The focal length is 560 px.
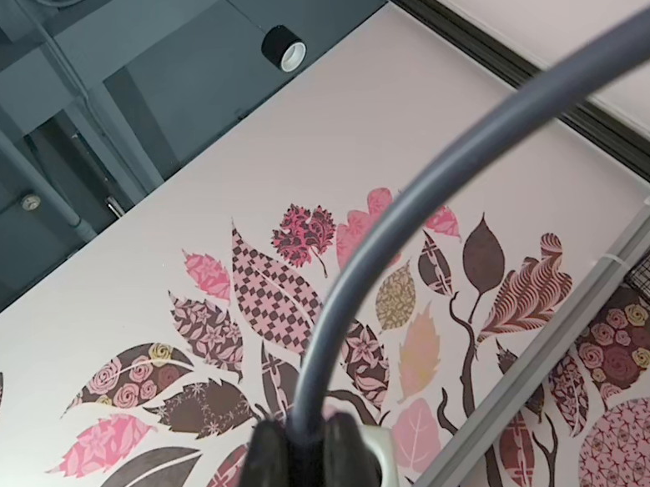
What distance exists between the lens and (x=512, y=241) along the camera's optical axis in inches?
28.90

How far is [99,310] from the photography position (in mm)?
749

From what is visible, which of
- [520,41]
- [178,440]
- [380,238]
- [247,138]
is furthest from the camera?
[247,138]

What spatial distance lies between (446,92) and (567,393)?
1.333 feet

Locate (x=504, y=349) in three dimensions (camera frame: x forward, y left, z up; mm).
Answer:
(689, -207, -108)

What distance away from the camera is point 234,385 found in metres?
0.700

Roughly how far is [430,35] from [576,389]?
1.704 feet

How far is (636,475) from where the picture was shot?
63.0 centimetres

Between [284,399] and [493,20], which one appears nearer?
[284,399]

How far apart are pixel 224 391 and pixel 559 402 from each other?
37.7 centimetres

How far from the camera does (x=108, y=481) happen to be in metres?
0.672

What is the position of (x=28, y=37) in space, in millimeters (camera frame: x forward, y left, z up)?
(2080, 1173, 757)

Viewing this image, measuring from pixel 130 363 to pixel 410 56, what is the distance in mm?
579

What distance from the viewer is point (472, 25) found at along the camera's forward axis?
2.663ft

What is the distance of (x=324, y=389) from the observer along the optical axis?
0.093 meters

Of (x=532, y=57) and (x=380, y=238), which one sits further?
(x=532, y=57)

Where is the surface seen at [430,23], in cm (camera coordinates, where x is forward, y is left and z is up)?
(85.0, -16.8, 32.7)

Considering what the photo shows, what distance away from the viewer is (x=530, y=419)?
2.170ft

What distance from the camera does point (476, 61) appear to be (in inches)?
32.24

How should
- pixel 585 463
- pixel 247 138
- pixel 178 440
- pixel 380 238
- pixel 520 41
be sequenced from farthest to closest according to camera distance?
pixel 247 138 → pixel 520 41 → pixel 178 440 → pixel 585 463 → pixel 380 238

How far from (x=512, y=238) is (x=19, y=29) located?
2.089 m

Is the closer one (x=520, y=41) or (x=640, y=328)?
(x=640, y=328)

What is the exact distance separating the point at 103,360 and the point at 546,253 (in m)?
0.565
